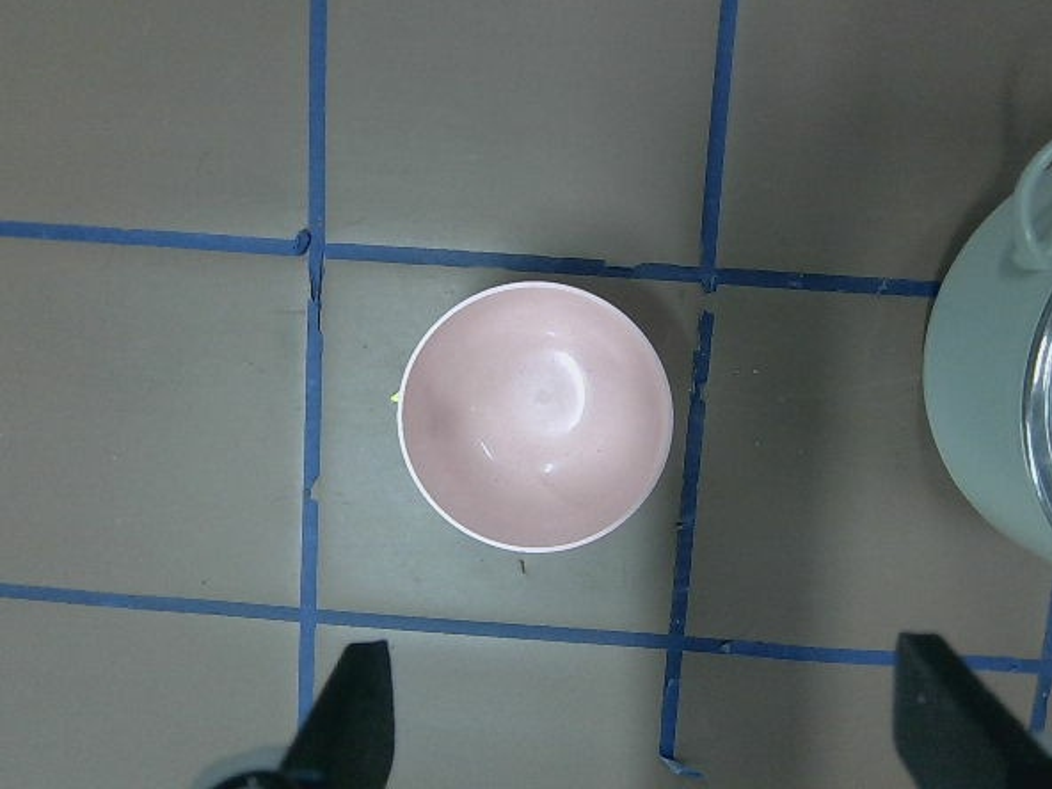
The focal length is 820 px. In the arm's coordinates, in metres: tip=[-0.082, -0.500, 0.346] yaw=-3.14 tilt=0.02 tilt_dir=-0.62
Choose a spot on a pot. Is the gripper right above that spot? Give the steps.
Pot: at (1036, 438)
Spot straight below the gripper: (609, 406)
Error right in the image ~ 0.192 m
Error up in the image ~ -0.001 m
Image right, in the arm's axes = (cos(yaw), sin(yaw)) = (cos(-3.14), sin(-3.14)) = (-1.000, -0.002)
Image up, in the arm's axes = (-sin(yaw), cos(yaw)) = (0.002, -1.000)
Move = error right * image right + error up * image up = 0.192 * (-1.000, -0.002) + (-0.001) * (0.002, -1.000) = (-0.192, 0.001) m
Goal = tip + move = (-0.082, -0.500) + (-0.192, 0.001) = (-0.274, -0.499) m
Distance to move = sqrt((-0.192)**2 + 0.001**2) = 0.192 m
Lined up (within 0.02 m)? 0.192 >= 0.02, so no
